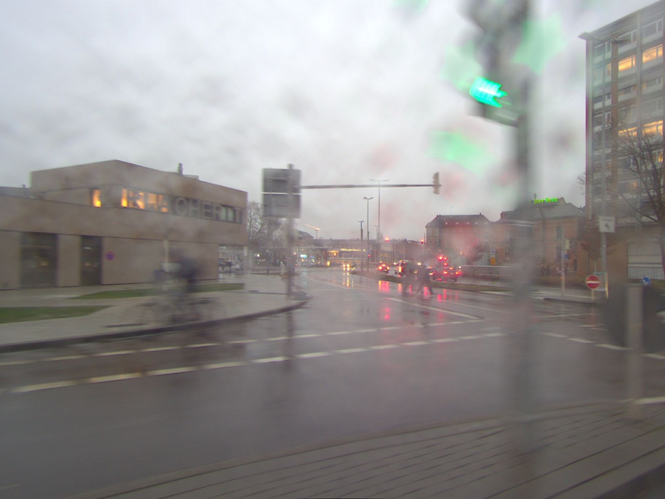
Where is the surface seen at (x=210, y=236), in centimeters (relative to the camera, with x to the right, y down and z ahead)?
(-981, -102, 3349)

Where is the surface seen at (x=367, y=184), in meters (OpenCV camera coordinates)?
(1.82, -3.23, 21.14)

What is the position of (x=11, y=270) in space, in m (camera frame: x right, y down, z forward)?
(-16.10, 1.04, 21.05)

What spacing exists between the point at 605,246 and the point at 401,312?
1033 centimetres

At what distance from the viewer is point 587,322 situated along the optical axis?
12.0 feet

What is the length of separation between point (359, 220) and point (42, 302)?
6333 centimetres

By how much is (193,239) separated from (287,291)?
14861 millimetres

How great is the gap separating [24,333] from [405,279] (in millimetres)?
16883

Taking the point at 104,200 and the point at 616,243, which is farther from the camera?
the point at 104,200

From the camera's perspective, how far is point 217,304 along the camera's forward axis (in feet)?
30.2

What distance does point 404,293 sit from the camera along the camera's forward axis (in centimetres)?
2195

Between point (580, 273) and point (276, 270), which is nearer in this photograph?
point (580, 273)

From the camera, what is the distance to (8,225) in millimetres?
20960

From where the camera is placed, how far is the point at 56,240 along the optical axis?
23.1 m

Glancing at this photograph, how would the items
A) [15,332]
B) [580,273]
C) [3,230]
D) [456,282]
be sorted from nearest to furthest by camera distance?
[15,332], [580,273], [3,230], [456,282]

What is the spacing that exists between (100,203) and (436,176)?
20766 millimetres

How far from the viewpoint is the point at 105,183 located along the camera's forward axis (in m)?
26.2

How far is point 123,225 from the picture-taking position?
26259 mm

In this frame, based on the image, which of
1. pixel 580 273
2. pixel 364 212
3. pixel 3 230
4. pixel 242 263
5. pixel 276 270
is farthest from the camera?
pixel 364 212

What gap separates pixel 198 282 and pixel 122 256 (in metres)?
20.5

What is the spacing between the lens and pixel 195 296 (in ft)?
28.8

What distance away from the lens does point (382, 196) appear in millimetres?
75657

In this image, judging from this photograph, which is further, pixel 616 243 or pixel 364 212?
pixel 364 212
